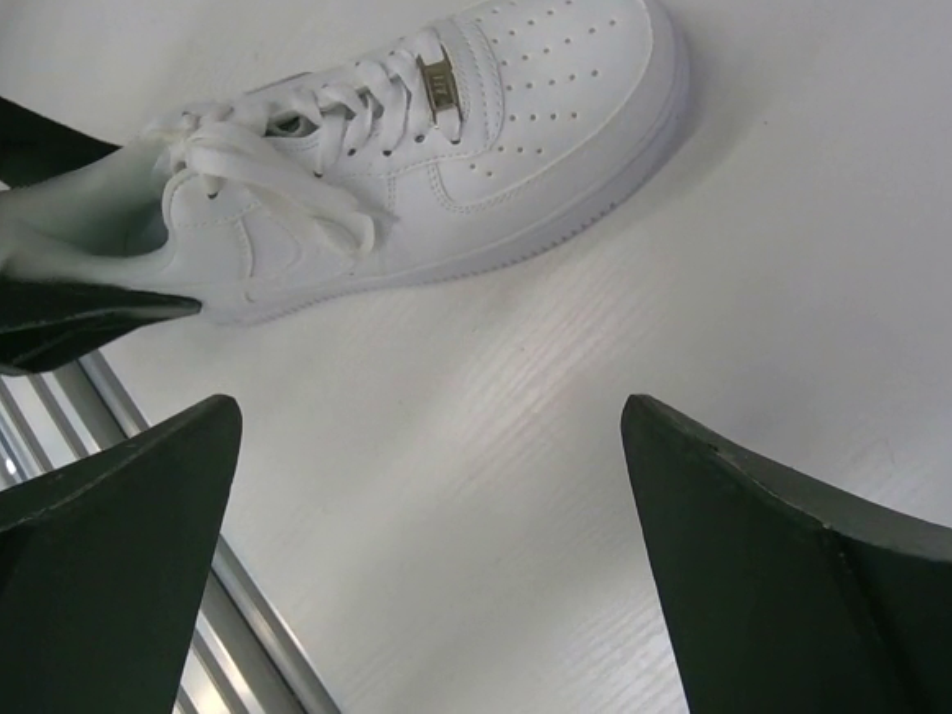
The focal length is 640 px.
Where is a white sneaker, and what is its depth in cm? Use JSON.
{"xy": [448, 156], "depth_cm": 24.0}
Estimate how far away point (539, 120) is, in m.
0.237
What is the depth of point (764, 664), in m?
0.086
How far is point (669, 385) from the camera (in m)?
0.258
